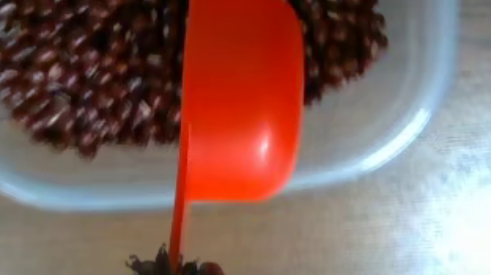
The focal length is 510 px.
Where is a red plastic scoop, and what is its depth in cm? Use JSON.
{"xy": [243, 71], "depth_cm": 11.4}
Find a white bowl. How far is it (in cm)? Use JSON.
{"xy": [369, 118], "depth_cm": 16.0}
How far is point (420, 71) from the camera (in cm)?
14.4
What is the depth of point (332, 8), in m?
0.17
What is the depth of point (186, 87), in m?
0.12
